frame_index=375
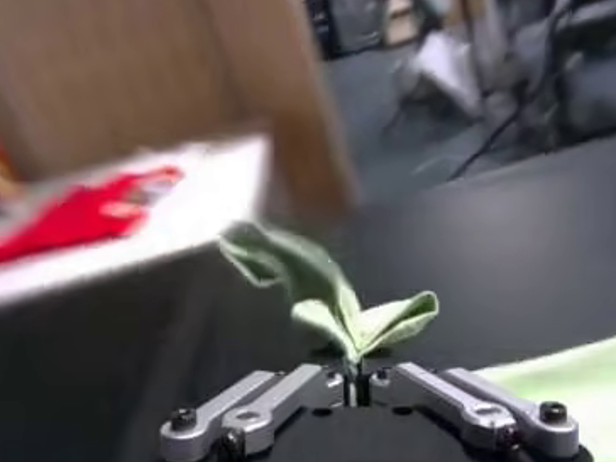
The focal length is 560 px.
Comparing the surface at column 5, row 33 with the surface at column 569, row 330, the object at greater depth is the surface at column 5, row 33.
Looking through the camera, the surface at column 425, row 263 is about 46.8 cm away.
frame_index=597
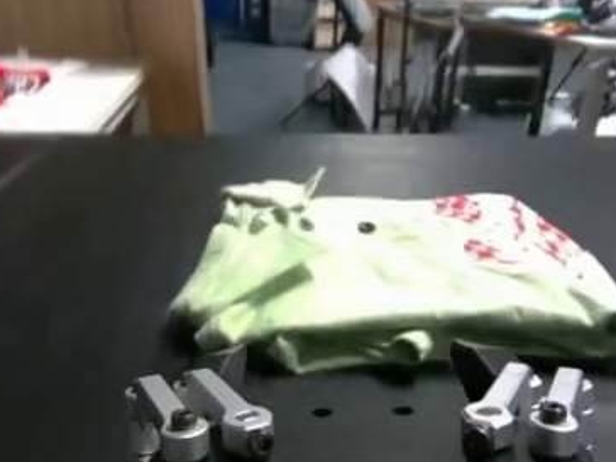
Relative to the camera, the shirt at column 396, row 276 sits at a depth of 36.3 cm.
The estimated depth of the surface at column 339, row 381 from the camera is 32.5 cm.
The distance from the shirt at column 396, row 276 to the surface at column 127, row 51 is 133.5 cm.
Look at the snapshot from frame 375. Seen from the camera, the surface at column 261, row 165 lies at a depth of 91.1 cm.
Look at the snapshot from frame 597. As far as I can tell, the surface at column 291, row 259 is 37.4 cm from the camera.
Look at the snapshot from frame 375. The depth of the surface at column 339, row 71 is 542.4 cm.
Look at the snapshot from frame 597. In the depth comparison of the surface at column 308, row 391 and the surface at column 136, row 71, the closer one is the surface at column 308, row 391.
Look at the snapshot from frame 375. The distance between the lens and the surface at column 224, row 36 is 125.9 cm.
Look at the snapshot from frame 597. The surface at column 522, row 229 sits 43.0 cm from the camera.
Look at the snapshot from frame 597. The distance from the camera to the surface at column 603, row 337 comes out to 32.9 cm.
